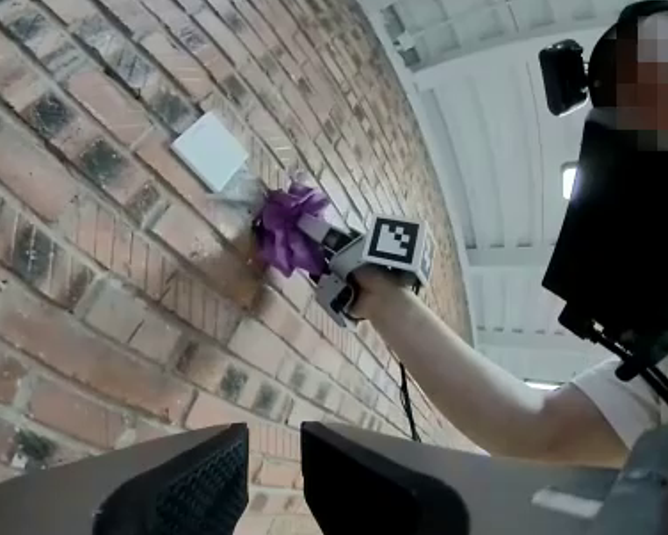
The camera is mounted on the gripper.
need distance the cloth at pixel (288, 226) to the surface at (437, 390)
In centimetres, please. Just the number.
30.0
Tell which is farther away: the cloth at pixel (288, 226) or the surface at (421, 119).
surface at (421, 119)
Is the camera closer to the surface at (105, 278) than to the surface at (221, 79)? (Y/N)
Y
Check if the surface at (242, 311) is closer to camera than the surface at (437, 390). (Y/N)
N
